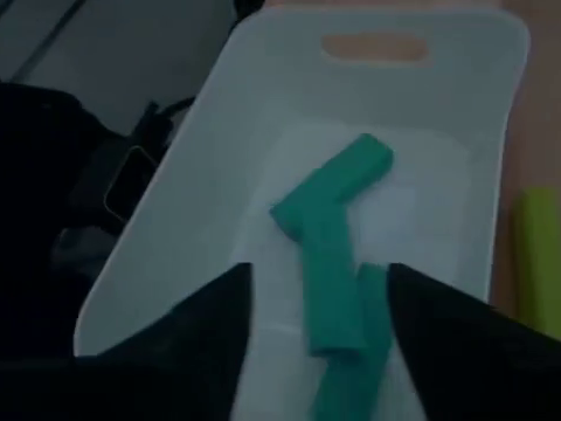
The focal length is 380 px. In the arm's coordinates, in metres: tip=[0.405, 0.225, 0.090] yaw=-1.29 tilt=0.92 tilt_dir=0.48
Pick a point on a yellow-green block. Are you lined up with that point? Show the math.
Yellow-green block: at (542, 263)
Going straight down, the gripper lands at: (350, 333)
Gap right in the picture ≈ 0.088 m
Gap up in the picture ≈ 0.028 m
Picture right, in the arm's axes = (cos(yaw), sin(yaw)) = (cos(-1.29), sin(-1.29)) = (0.277, -0.961)
Picture up, in the arm's axes = (-sin(yaw), cos(yaw)) = (0.961, 0.277)
Move = gap right × picture right + gap up × picture up = 0.088 × (0.277, -0.961) + 0.028 × (0.961, 0.277) = (0.051, -0.077) m
Target = tip + move = (0.405, 0.225) + (0.051, -0.077) = (0.456, 0.148) m
Distance to move = √(0.051² + (-0.077)²) = 0.092 m
Lined up (within 0.02 m)? 0.092 ≥ 0.02, so no
